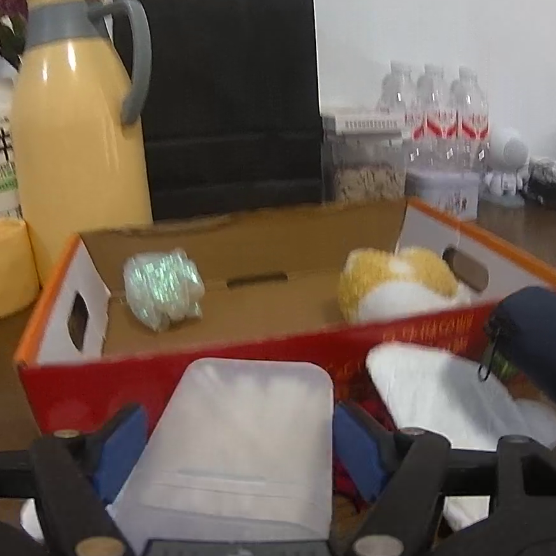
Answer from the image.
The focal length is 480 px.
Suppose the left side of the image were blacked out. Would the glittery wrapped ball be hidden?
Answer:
yes
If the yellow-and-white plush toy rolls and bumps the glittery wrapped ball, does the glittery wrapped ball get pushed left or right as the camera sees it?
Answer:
left
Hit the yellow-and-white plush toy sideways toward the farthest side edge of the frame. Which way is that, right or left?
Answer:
left
